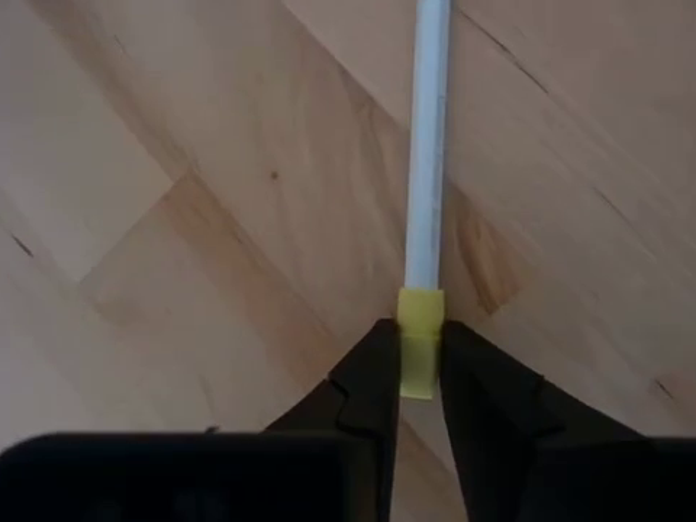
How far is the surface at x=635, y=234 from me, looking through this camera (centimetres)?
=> 9.7 centimetres.
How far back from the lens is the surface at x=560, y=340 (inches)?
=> 3.9 inches.
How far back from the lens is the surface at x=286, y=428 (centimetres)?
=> 6.1 centimetres.
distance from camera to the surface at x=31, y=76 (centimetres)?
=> 13.2 centimetres.
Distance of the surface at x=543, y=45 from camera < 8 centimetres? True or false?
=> False.
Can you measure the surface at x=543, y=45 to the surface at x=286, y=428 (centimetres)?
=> 9.5 centimetres.
